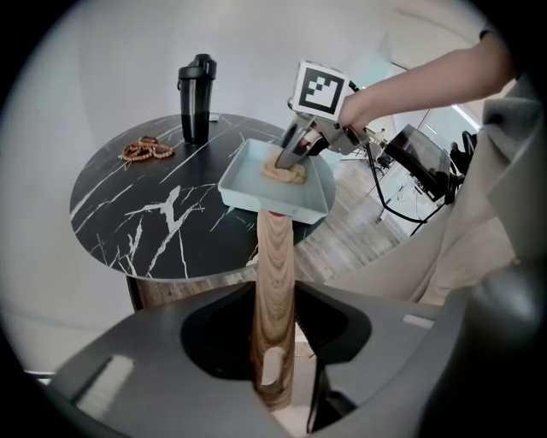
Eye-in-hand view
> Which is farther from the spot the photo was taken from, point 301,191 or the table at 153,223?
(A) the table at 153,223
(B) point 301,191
(B)
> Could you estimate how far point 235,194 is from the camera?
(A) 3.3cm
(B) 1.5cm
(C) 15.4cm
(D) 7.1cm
(C)
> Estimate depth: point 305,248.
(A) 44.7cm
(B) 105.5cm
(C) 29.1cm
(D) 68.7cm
(B)
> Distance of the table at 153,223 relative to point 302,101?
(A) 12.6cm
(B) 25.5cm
(B)
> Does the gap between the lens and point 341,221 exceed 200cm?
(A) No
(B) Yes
(A)
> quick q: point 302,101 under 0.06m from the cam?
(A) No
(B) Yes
(A)
